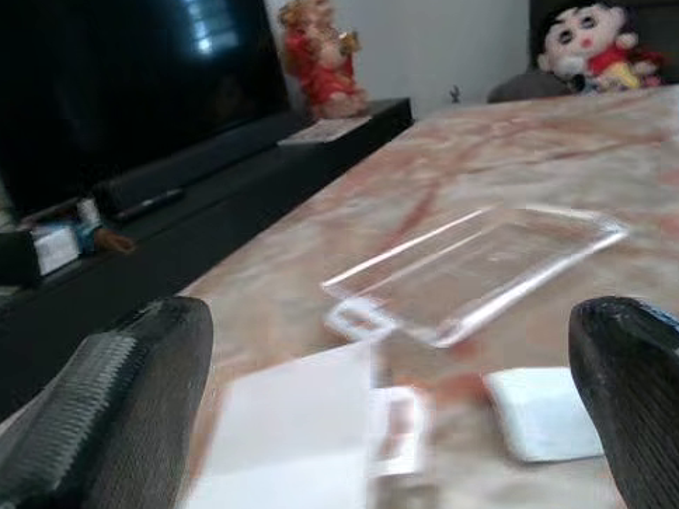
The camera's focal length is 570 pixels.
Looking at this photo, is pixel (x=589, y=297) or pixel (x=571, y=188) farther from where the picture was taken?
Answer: pixel (x=571, y=188)
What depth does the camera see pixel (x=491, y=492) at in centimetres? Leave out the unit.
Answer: 21.7
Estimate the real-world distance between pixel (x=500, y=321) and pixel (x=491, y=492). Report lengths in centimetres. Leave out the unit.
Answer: 12.4
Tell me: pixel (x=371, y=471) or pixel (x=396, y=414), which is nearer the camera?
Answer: pixel (x=371, y=471)
